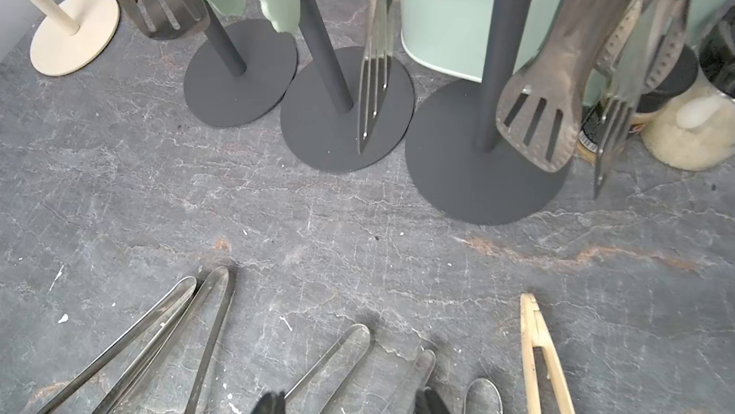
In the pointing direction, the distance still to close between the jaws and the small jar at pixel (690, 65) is 17.8 cm.
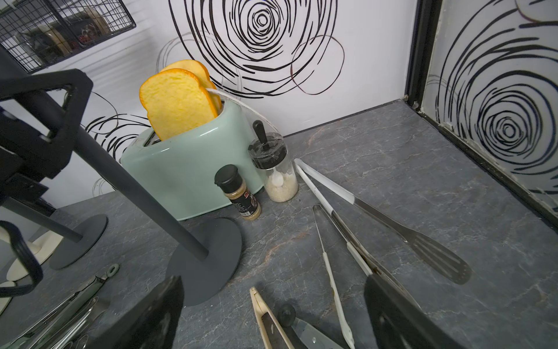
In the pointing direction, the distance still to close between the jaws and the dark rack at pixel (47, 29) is 26.2 cm.
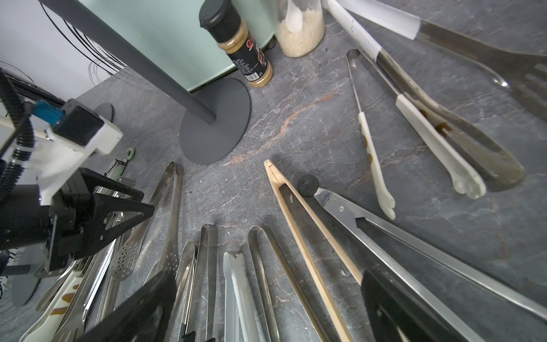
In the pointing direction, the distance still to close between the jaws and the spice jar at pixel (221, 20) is 17.2 cm.
